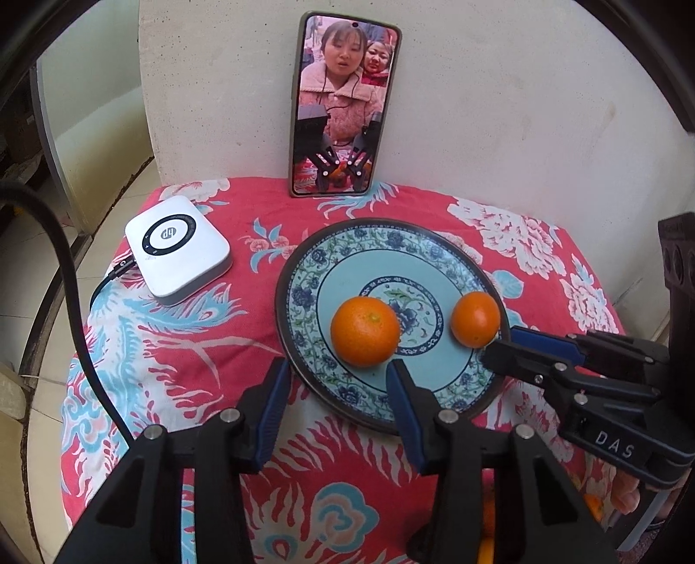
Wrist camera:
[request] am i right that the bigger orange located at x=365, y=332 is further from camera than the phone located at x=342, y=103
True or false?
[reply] False
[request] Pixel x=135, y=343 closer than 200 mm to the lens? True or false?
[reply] True
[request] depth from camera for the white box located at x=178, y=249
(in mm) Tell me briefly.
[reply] The estimated depth of the white box located at x=178, y=249 from the camera is 148 mm.
